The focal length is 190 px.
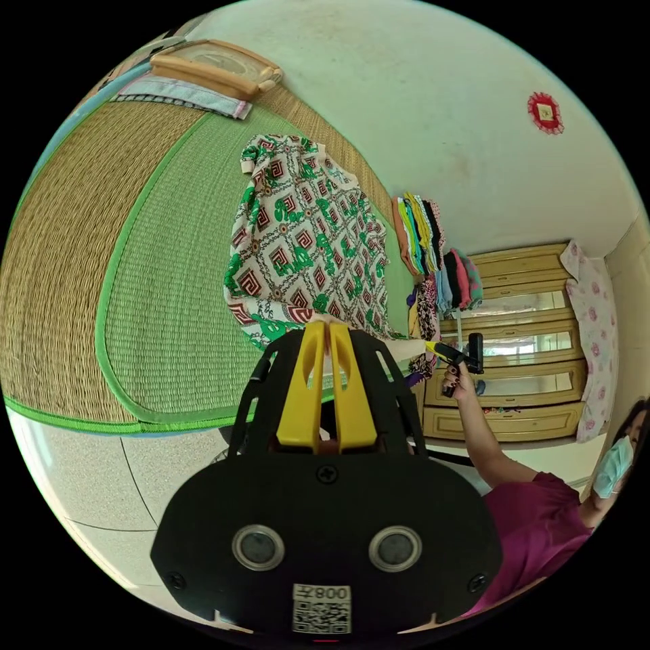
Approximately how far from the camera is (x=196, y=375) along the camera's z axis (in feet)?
0.776

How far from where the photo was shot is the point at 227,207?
29.0cm

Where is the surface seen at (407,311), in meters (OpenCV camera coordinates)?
(0.468, -0.124, 1.062)

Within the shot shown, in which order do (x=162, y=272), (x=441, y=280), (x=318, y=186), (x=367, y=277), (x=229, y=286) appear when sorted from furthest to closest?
1. (x=441, y=280)
2. (x=367, y=277)
3. (x=318, y=186)
4. (x=229, y=286)
5. (x=162, y=272)

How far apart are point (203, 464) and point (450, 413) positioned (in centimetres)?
245.1

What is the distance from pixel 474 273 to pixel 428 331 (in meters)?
0.919

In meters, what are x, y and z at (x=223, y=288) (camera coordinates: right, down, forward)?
(-0.172, -0.072, 0.282)

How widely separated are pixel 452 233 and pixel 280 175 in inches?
71.48

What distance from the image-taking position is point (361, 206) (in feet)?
2.324

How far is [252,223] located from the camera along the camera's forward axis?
313mm

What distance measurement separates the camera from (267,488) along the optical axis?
42mm

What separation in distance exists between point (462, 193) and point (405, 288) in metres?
0.929

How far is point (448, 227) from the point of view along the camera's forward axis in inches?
54.94

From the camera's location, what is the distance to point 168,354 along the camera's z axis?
20.8 centimetres

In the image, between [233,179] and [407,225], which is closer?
[233,179]

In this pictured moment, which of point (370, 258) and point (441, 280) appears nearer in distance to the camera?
point (370, 258)

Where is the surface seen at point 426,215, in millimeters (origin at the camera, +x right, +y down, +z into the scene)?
(596, -707, 937)

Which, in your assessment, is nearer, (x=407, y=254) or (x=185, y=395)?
(x=185, y=395)

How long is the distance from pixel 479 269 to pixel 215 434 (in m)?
2.804

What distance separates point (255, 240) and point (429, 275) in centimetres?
139.9

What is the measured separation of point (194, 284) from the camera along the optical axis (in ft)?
0.810

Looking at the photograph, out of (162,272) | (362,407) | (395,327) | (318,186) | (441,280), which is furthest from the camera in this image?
(441,280)

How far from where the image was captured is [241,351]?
30.1 cm
